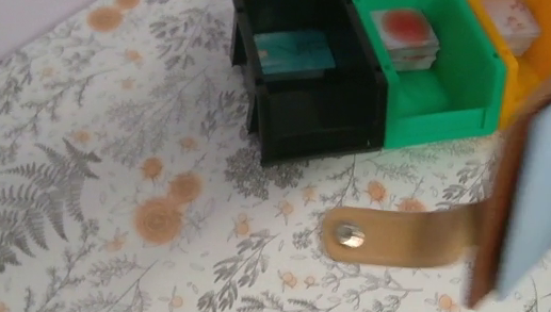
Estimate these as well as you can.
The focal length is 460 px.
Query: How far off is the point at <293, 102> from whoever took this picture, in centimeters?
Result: Approximately 50 cm.
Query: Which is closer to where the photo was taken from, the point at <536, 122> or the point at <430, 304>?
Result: The point at <536, 122>.
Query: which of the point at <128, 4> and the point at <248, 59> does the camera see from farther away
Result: The point at <128, 4>.
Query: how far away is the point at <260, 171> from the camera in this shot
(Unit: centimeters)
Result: Approximately 46 cm.
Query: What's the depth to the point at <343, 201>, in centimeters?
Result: Approximately 45 cm.
